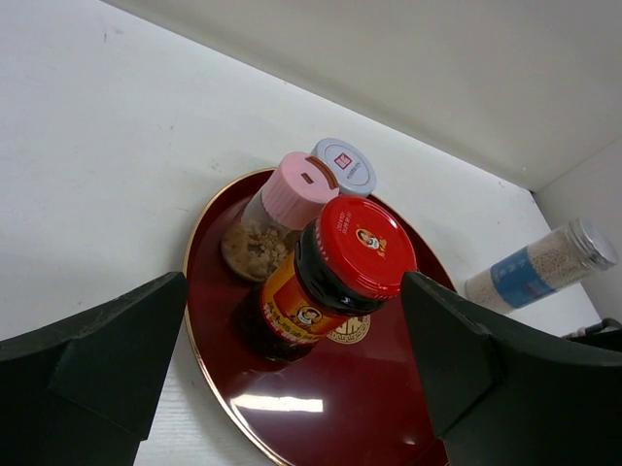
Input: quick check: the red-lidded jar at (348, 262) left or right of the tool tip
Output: Right
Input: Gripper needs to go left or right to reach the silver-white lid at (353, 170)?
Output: Right
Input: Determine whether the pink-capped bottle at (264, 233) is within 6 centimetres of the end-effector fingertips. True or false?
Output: False
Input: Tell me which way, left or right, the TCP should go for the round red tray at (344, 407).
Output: Right
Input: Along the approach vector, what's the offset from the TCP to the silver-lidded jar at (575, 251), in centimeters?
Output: 14.6 centimetres
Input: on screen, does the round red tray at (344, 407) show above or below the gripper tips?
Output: Below
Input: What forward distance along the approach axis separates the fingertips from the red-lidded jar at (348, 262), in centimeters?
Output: 3.2 centimetres
